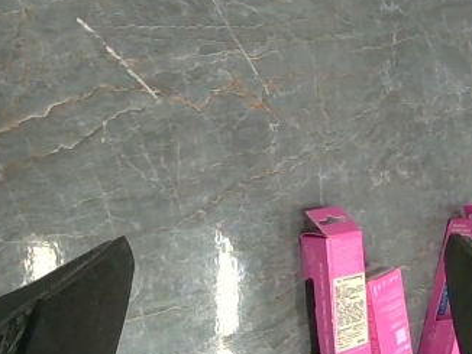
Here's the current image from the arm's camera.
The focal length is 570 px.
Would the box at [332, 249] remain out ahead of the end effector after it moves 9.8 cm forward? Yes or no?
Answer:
yes
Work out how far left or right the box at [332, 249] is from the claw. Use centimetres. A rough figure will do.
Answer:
Should be 3 cm right.
